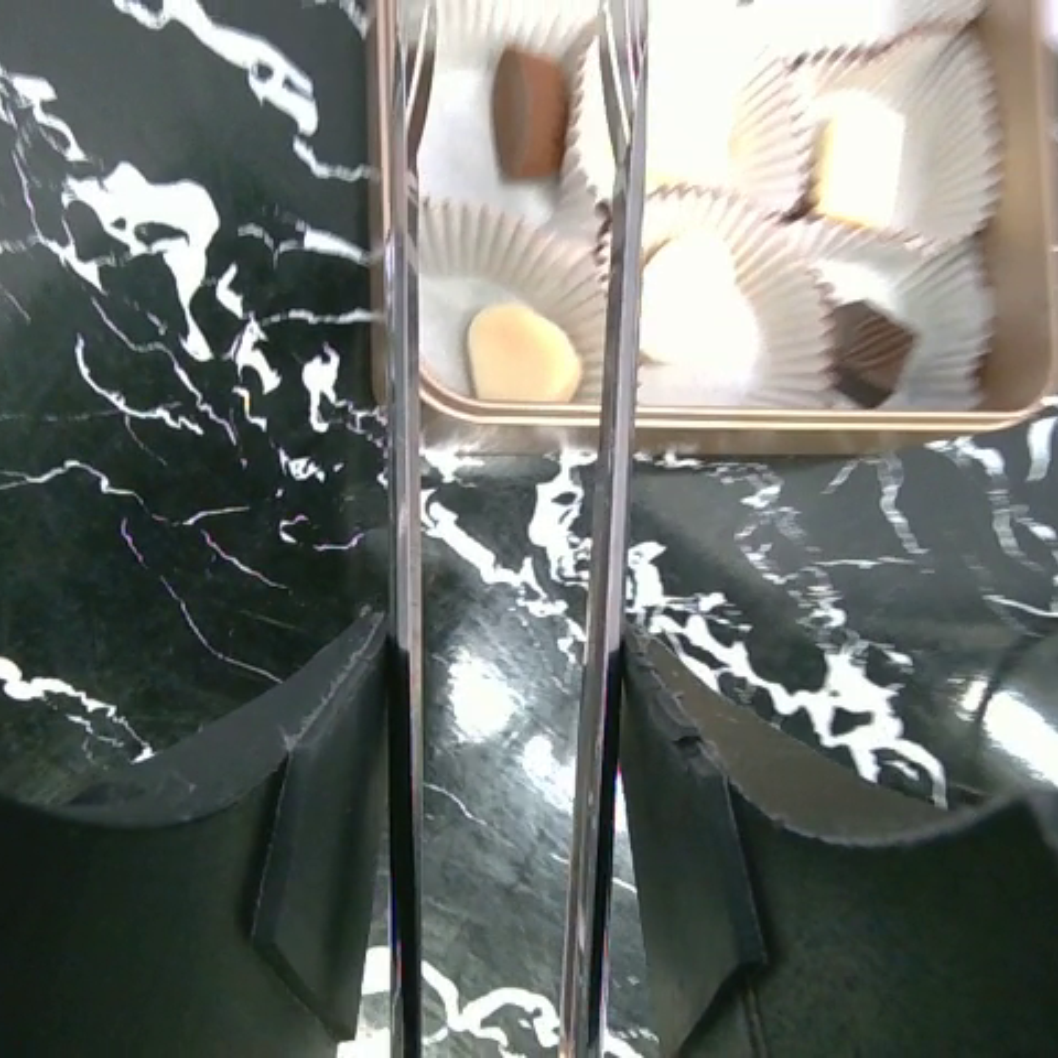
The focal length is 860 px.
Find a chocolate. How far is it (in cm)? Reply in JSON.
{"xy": [527, 89], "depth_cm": 24.1}
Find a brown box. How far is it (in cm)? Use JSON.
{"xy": [1028, 364], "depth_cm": 24.3}
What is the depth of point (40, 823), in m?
0.040
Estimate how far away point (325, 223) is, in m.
0.248
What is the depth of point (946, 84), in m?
0.263
